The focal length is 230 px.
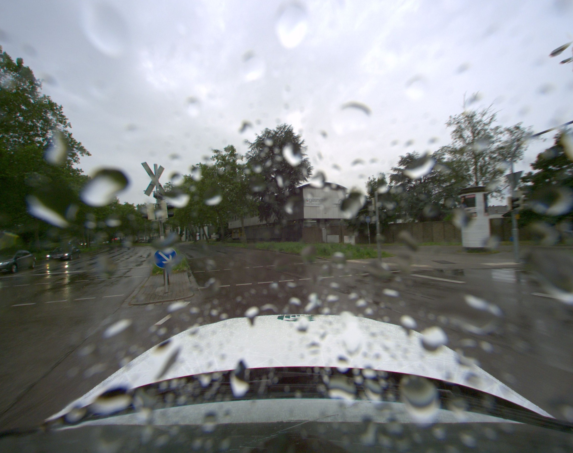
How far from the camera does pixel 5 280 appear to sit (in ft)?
46.2

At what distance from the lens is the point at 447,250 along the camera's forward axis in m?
15.5

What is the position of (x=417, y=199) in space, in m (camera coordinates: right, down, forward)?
(27.27, -5.55, 46.26)

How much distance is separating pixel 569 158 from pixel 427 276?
1901 cm

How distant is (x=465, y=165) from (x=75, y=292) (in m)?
24.5

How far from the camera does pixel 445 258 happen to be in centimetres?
1126

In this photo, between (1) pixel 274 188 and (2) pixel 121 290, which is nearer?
(2) pixel 121 290

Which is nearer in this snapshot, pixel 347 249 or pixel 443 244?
pixel 347 249

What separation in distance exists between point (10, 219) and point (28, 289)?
26677 millimetres

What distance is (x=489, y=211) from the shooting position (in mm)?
14125

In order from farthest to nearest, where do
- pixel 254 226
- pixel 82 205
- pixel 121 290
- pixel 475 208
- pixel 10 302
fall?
pixel 254 226 → pixel 82 205 → pixel 475 208 → pixel 10 302 → pixel 121 290

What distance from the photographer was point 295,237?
126 feet

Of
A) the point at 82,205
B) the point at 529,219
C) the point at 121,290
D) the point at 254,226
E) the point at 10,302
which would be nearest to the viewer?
the point at 121,290

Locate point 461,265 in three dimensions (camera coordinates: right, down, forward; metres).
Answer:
(7.10, 1.56, 8.97)

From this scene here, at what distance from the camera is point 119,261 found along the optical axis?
239 inches

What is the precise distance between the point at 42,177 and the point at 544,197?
3915 cm

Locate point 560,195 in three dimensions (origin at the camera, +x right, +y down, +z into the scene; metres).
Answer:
(20.13, -2.25, 16.10)

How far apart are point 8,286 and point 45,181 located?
41.0ft

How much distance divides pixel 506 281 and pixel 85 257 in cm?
1107

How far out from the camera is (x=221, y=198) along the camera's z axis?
94.6 feet

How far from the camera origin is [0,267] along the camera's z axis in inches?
547

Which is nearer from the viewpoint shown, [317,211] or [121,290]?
[121,290]

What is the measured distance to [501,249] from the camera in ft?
48.6
